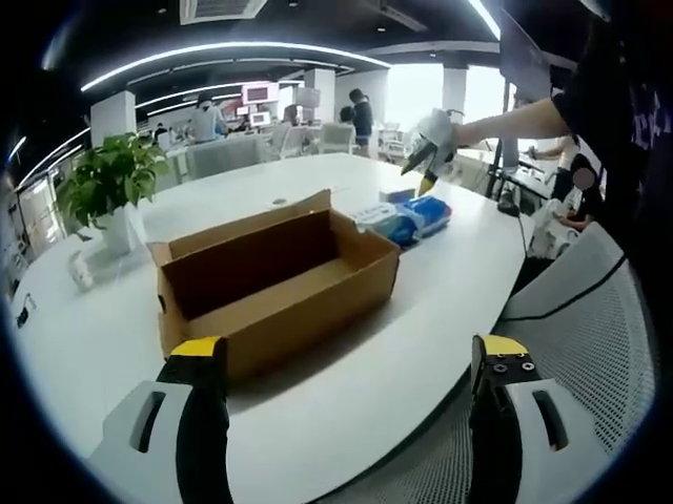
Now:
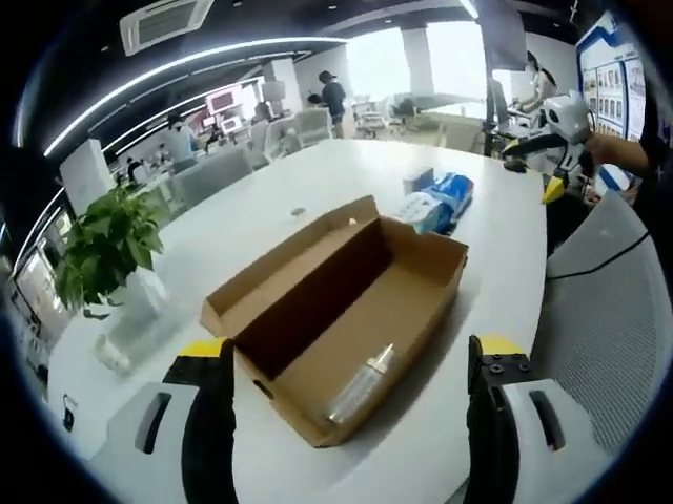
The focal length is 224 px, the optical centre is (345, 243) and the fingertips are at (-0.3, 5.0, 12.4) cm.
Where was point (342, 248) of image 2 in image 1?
[282, 224]
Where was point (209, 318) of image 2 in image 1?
[162, 257]
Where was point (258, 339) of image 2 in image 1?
[187, 275]
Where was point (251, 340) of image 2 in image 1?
[180, 273]
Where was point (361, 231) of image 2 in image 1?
[307, 216]
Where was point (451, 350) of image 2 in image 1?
[367, 343]
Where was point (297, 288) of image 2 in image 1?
[232, 242]
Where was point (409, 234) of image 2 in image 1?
[352, 230]
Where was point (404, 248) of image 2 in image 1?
[348, 245]
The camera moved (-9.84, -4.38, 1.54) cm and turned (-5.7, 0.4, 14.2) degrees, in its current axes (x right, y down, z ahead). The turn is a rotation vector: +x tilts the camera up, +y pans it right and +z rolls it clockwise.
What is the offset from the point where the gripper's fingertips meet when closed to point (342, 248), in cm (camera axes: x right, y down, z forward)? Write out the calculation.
In image 1: (282, 224)
Lens distortion: small
Without the rotation = (282, 224) rotated by (5.7, -0.4, -14.2) degrees = (274, 218)
Shift in x = 274 − 342 = -68 px
Pixels from centre = 274 − 345 = -71 px
Depth = (focal length × move right − pixels from centre × move ahead) ÷ shift = (224 × (-9.84) − (-71) × 1.54) ÷ (-68) = (-2204.16 − (-109.34)) ÷ (-68) = -2094.82 ÷ (-68) = 30.8 cm
Right of the camera = (x − centre x) × depth ÷ focal length = (342 − 345) × 30.8 ÷ 224 = -0.4 cm
Down from the camera = (y − centre y) × depth ÷ focal length = (248 − 243) × 30.8 ÷ 224 = 0.7 cm
Offset = (right, down, depth) − fingertips = (-0.4, 0.7, 30.8) − (-0.3, 5.0, 12.4) = (-0.1, -4.3, 18.4) cm
Between the fingers? no
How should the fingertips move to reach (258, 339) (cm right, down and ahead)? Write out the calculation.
In image 1: (187, 275)
Lens distortion: too large to triangulate
Depth by eye ≈ 23.7 cm
Right of the camera ≈ -10.6 cm
Down from the camera ≈ 11.6 cm
Offset = (right, down, depth) − fingertips = (-10.6, 11.6, 23.7) − (-0.3, 5.0, 12.4) = (-10.3, 6.6, 11.3) cm
Between the fingers? no
